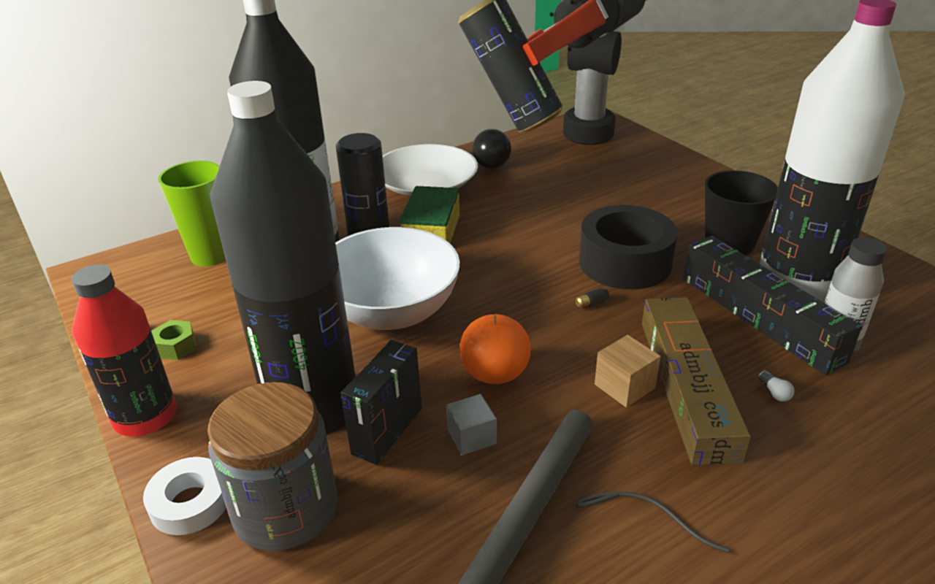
Of the jar at (273, 465) and the box at (382, 401), which has the smaller depth?
The jar
How far into the scene is the plug at (592, 298), counting from the camera?
32.5 inches
What's the z-distance of the spot at (264, 328) from the camera?
24.1 inches
Distance of the jar at (273, 465) relative to the box at (382, 401)?
4.9 inches
Which is farther from the spot the photo was taken from, the spot at (391, 143) or the spot at (394, 384)?
The spot at (391, 143)
Tell me the distance from the viewpoint to the spot at (337, 196).
41.4 inches
What distance separates the spot at (372, 463) from the camera?
26.0 inches
